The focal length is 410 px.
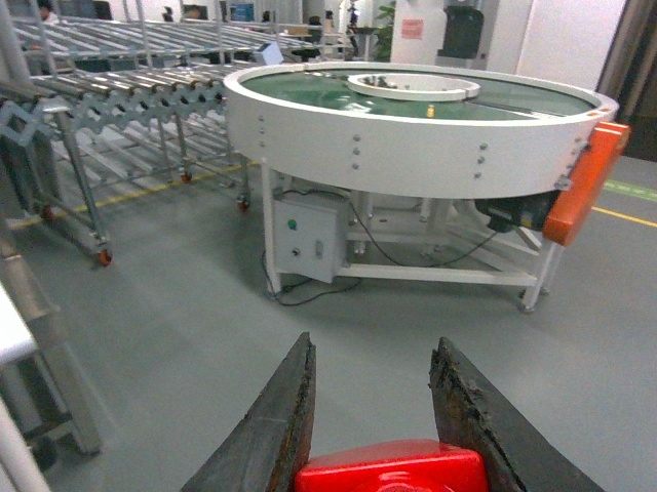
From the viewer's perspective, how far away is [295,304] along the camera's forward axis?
182.1 centimetres

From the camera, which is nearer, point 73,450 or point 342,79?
point 73,450

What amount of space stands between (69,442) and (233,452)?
1.493 meters

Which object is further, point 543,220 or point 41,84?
point 41,84

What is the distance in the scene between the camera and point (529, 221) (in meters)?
1.541

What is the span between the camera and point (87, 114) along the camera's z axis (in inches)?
69.24

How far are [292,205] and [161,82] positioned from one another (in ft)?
3.456

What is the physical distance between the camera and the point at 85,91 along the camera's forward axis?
174.9cm

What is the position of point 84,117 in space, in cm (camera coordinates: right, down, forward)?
(-108.2, -59.9, 175.7)

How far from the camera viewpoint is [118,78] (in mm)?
2039

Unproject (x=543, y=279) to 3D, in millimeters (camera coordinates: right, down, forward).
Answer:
(892, 101, 1763)

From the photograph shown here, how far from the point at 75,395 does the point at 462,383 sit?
4.286ft

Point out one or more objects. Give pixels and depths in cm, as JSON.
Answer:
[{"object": "red block", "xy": [390, 468], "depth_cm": 6.8}]

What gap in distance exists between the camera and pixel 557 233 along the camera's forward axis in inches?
57.64

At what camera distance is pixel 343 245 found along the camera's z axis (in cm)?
170.8

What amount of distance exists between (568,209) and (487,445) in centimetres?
159.2

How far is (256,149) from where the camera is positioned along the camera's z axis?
5.019 ft
